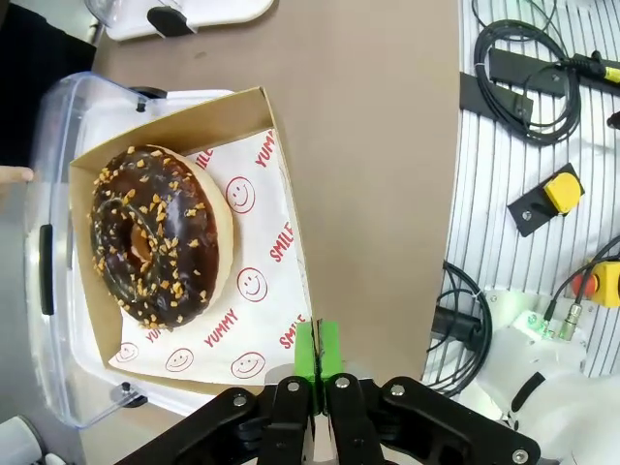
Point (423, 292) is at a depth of 40.4 centimeters.
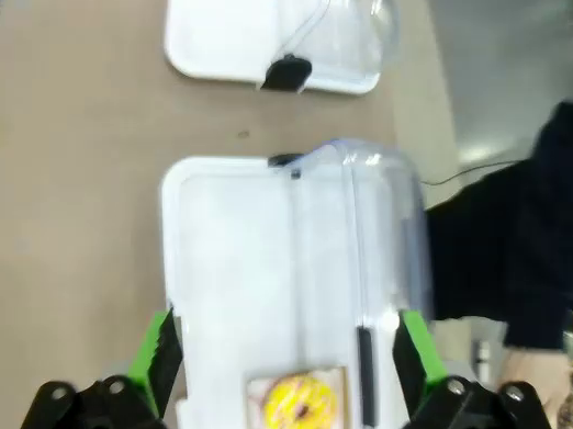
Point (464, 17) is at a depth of 210.5 centimeters.
